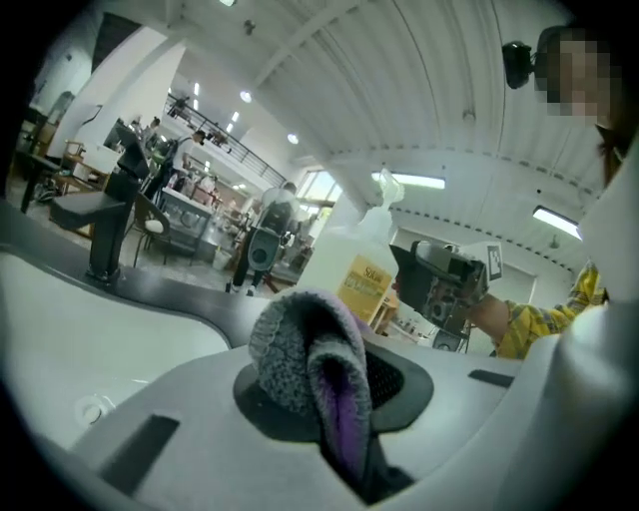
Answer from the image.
Find a yellow label and give the pixel. Answer: (366, 287)
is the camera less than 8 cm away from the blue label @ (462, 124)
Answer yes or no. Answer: No blue label in this image.
What's the straight distance from point (360, 254) over to point (201, 199)? Answer: About 397 cm.
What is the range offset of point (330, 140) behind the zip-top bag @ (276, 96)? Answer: No zip-top bag in view.
